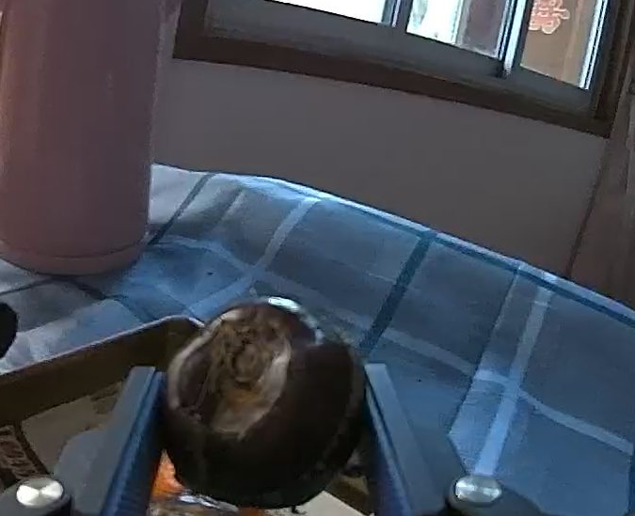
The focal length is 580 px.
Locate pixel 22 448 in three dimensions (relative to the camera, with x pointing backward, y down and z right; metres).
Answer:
(-0.224, 0.088, -0.130)

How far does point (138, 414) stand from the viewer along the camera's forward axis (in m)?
0.099

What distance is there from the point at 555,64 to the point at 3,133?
215.6 centimetres

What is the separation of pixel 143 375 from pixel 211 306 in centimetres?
27.7

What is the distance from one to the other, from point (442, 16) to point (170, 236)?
4.709ft

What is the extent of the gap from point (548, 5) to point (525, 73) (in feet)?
1.093

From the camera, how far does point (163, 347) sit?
291mm

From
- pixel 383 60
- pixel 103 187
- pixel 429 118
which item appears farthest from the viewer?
pixel 429 118

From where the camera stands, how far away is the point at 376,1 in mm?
1453

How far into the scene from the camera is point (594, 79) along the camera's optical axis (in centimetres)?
209.3

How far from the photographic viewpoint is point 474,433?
0.319 metres

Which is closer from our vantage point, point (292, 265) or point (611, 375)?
point (611, 375)

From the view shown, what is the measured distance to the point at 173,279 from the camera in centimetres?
41.3

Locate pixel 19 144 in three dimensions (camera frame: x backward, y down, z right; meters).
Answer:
(-0.359, -0.079, -0.208)

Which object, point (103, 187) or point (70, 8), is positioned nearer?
point (70, 8)

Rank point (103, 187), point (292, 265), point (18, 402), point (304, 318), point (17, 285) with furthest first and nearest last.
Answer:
point (292, 265)
point (103, 187)
point (17, 285)
point (18, 402)
point (304, 318)

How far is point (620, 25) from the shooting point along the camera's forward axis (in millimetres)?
2014

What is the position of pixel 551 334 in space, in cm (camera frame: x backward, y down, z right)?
(-39.3, 5.6, 17.1)

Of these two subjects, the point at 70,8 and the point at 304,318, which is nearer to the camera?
the point at 304,318

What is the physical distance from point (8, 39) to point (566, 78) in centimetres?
224.4

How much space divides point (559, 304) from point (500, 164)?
1559 mm

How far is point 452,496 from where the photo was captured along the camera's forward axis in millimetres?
78

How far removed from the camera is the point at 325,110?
4.531 ft
